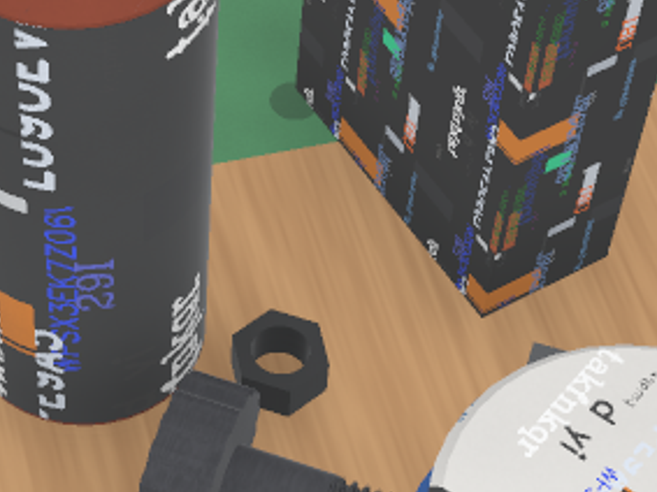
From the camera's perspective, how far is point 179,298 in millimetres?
464

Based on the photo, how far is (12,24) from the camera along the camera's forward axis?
386mm

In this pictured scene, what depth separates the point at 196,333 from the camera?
485mm

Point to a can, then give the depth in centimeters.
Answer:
(77, 105), 40.0 centimeters

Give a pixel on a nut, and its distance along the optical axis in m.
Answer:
(289,342), 0.500 m

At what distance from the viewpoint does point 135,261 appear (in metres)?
0.442

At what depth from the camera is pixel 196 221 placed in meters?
0.451

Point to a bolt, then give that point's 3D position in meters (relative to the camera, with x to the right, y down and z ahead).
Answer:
[247,486], at (-0.016, 0.048, 0.453)

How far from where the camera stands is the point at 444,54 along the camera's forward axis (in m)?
0.476

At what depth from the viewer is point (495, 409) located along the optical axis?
0.358 metres
